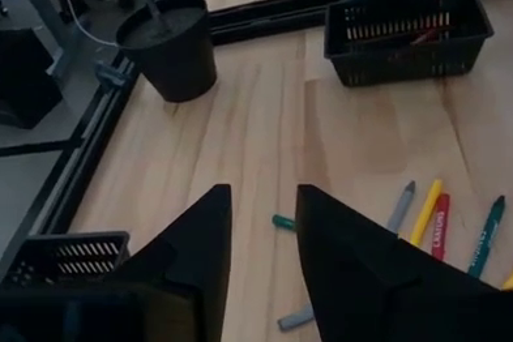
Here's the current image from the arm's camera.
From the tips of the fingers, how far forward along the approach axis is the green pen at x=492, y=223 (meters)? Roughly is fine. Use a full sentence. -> Depth-wise, along the approach, the green pen at x=492, y=223 lies in front of the fingers by 0.17 meters.
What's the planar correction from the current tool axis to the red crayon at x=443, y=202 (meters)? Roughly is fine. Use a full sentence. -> The gripper should go 0.16 meters to the right and 0.11 meters down.
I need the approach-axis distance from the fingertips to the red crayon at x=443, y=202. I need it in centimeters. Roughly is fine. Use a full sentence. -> The axial distance from the jaws to the red crayon at x=443, y=202 is 20 centimeters.
